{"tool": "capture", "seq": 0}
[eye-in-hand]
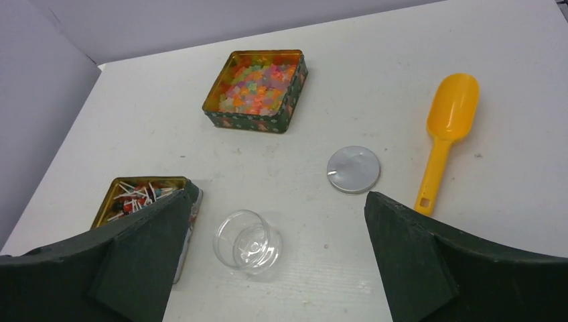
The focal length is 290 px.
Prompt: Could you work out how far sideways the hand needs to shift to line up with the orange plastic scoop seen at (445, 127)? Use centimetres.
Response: The TCP must translate sideways to align with the orange plastic scoop seen at (445, 127), by 24.0 centimetres right.

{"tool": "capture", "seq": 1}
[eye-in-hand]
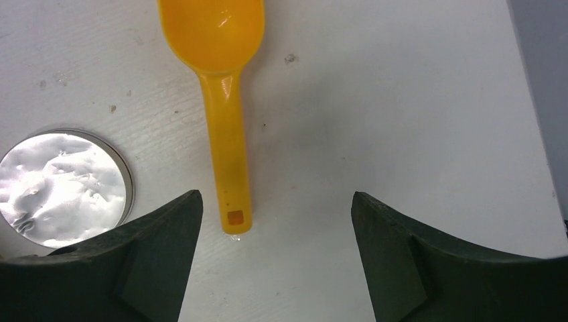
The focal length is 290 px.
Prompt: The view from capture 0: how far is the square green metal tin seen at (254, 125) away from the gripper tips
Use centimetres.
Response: The square green metal tin seen at (254, 125) is located 41.8 centimetres from the end effector's fingertips.

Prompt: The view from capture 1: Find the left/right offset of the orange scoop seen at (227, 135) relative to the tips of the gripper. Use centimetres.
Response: With respect to the gripper tips, the lateral displacement of the orange scoop seen at (227, 135) is 3.1 centimetres left.

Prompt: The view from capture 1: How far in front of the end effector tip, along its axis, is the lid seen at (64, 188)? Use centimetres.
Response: The approach-axis offset between the TCP and the lid seen at (64, 188) is 3.0 centimetres.

